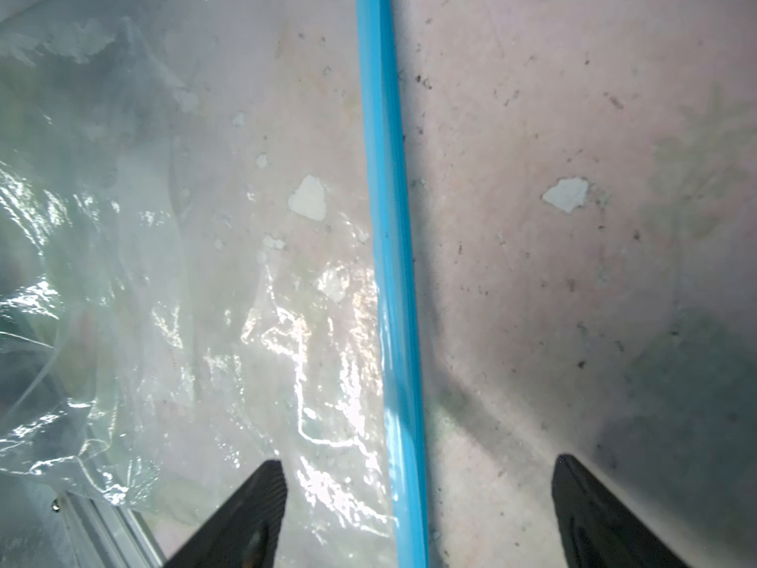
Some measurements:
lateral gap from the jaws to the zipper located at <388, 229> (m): left 0.007
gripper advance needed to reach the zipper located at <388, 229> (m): 0.052
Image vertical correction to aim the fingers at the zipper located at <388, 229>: up
